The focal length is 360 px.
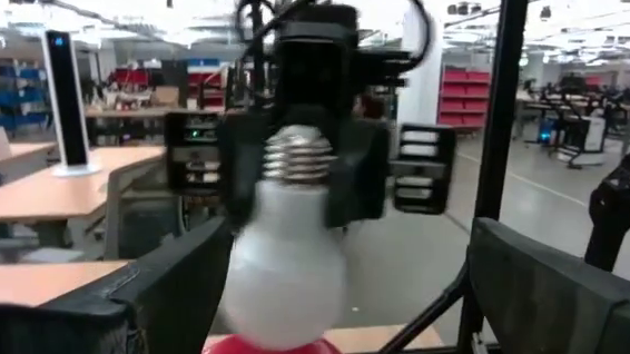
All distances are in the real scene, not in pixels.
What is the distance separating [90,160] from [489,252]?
10.669ft

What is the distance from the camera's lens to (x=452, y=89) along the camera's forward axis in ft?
17.89

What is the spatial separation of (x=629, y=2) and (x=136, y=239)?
609.1 cm

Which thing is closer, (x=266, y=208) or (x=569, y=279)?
(x=569, y=279)

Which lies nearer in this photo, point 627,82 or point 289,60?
point 289,60

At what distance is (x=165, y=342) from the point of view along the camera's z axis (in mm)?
69

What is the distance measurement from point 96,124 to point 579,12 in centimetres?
642.5

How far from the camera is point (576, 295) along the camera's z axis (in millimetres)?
65

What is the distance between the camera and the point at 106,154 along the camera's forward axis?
3.15 meters

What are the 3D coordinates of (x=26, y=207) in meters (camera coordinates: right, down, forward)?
(-1.506, 0.159, 1.874)

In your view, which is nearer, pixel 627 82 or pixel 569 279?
pixel 569 279

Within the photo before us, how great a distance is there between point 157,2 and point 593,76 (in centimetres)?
624.2

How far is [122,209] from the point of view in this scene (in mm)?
1420

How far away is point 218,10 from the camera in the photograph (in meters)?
5.04

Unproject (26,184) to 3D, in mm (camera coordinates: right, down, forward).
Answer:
(-1827, 45, 2272)

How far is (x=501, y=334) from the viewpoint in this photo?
0.09m

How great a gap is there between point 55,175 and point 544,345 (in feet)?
9.94

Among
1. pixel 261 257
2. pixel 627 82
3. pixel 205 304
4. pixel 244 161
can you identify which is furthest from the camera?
pixel 627 82

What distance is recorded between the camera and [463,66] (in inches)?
211.38

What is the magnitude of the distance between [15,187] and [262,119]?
2706 millimetres

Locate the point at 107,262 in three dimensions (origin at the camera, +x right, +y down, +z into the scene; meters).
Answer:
(-0.740, 0.303, 1.287)

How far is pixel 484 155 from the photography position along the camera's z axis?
63.3 centimetres

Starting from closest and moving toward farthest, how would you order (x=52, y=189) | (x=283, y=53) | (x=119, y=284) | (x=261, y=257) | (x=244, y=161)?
(x=119, y=284)
(x=261, y=257)
(x=244, y=161)
(x=283, y=53)
(x=52, y=189)
